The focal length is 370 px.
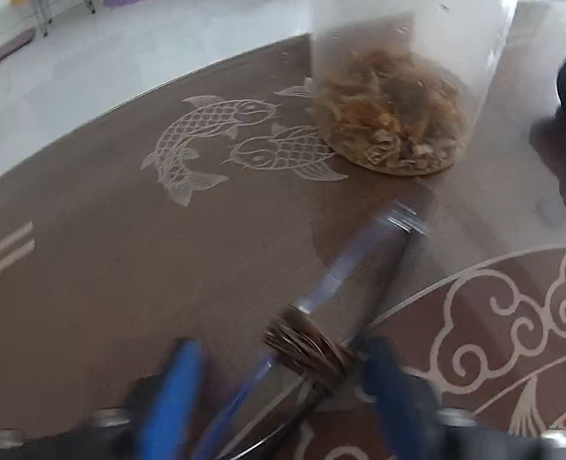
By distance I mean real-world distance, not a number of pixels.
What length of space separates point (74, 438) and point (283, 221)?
126 mm

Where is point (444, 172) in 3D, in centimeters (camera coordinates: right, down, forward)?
(8.4, -3.1, 18.0)

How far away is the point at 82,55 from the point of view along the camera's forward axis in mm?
1336

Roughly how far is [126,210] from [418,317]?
0.487ft

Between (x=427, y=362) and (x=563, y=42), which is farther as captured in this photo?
(x=563, y=42)

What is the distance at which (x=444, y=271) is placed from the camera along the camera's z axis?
15.1 cm

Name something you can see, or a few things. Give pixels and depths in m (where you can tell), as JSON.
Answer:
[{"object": "clear jar", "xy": [408, 62]}, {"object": "dark table", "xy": [77, 268], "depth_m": 0.165}, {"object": "brown cord coil", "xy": [305, 351]}]

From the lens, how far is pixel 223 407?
127mm

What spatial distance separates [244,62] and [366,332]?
20.0 centimetres

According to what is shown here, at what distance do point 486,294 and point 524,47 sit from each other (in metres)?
0.26

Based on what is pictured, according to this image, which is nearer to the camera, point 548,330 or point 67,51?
point 548,330

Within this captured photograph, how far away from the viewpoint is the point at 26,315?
15.2cm

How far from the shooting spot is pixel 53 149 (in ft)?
0.71

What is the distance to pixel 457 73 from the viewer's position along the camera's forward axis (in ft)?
0.44

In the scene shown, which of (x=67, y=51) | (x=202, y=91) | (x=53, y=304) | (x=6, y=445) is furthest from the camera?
(x=67, y=51)

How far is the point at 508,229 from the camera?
159 mm

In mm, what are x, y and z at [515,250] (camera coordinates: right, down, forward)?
(111, 8, 153)

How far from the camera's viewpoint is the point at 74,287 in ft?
0.52
